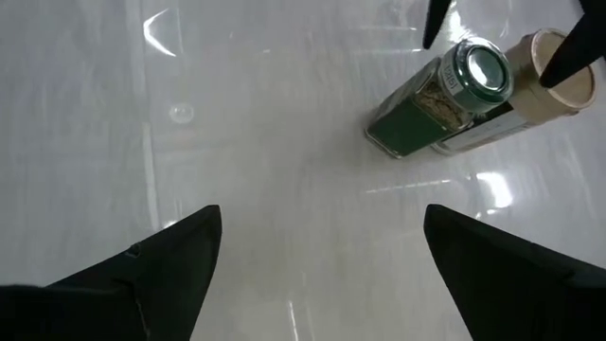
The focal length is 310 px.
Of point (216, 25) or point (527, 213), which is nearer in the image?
point (216, 25)

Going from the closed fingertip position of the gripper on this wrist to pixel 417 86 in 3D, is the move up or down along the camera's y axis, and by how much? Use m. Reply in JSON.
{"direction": "up", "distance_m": 0.075}

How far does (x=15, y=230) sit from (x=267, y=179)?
6.34 inches

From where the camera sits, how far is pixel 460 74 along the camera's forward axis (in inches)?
6.86

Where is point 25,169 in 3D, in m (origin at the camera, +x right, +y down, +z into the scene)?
(-0.176, -0.001, 0.196)

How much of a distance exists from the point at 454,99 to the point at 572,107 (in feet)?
0.245

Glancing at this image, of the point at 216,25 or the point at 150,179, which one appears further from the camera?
the point at 216,25

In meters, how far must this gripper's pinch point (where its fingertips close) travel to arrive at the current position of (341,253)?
0.144

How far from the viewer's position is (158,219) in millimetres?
213

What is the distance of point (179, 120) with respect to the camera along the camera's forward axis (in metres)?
0.231

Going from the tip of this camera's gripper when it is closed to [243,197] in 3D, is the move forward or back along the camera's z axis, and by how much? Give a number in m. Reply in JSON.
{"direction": "forward", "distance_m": 0.122}

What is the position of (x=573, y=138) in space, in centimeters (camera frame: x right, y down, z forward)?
(32.7, -3.7, 36.6)

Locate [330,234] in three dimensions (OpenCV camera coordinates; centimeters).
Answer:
(2.4, 5.1, 24.5)

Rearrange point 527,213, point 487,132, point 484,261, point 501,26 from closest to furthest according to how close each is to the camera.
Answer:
point 484,261, point 487,132, point 527,213, point 501,26

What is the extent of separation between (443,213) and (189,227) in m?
0.077

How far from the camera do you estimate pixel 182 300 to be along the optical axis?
0.079 metres

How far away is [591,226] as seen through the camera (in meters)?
0.338

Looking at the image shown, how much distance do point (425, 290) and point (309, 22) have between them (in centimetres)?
25.9

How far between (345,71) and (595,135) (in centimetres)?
34.3

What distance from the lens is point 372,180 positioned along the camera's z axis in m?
0.265

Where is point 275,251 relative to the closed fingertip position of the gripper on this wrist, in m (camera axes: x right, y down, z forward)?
(-0.030, 0.042, 0.121)

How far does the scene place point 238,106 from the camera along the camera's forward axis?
0.247m

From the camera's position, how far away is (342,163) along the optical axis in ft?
0.855

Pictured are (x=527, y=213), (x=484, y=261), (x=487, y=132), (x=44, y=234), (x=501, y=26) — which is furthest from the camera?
(x=501, y=26)

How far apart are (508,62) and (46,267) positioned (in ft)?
1.056

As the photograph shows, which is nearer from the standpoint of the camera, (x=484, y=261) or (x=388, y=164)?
(x=484, y=261)

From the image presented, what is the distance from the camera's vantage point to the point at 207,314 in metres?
0.207
